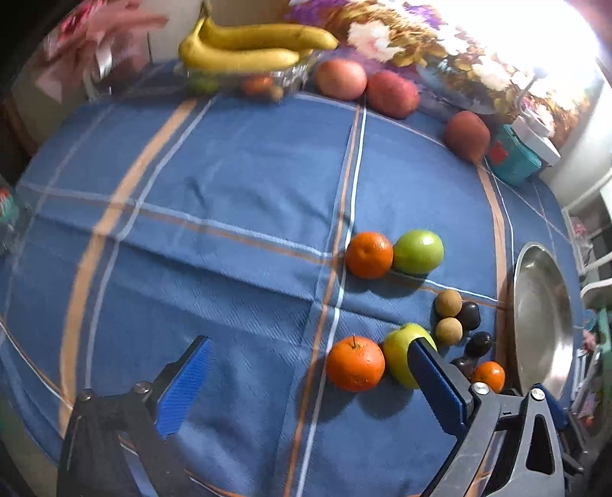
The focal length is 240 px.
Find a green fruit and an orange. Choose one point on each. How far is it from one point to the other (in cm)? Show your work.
Green fruit: pixel (419, 249), depth ≈ 16.7 cm
Orange: pixel (368, 257), depth ≈ 16.6 cm
Offset in the image plane ≈ 4.3 cm
Depth offset = 16.7 − 16.6 = 0.1 cm
Total distance = √(offset in the image plane² + depth offset²) = √(4.3² + 0.1²) = 4.3 cm
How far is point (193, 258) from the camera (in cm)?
16.9
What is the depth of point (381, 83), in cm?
23.6
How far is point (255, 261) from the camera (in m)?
0.176
